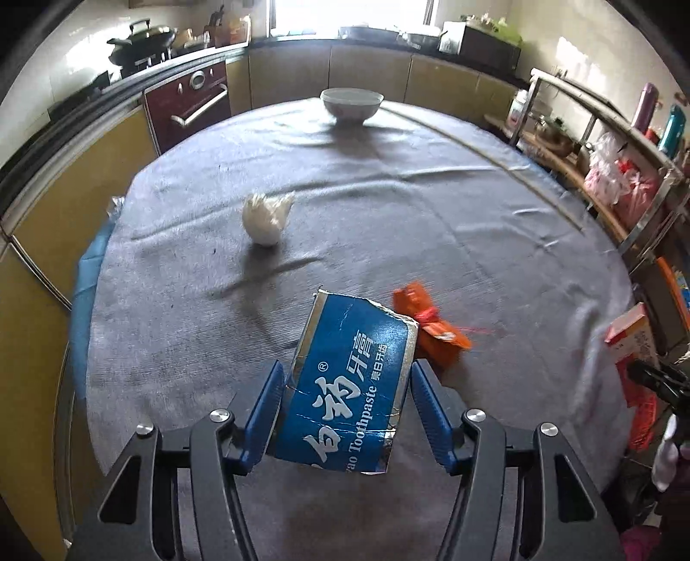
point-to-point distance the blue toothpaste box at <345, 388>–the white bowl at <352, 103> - 45.8 cm
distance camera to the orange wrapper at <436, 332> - 17.2 cm
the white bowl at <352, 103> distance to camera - 37.2 cm
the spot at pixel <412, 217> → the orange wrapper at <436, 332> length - 15.5 cm
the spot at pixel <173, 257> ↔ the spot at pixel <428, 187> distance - 31.5 cm
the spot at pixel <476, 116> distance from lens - 117.6 cm
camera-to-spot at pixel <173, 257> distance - 22.4 cm
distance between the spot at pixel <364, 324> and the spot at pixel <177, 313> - 16.4 cm
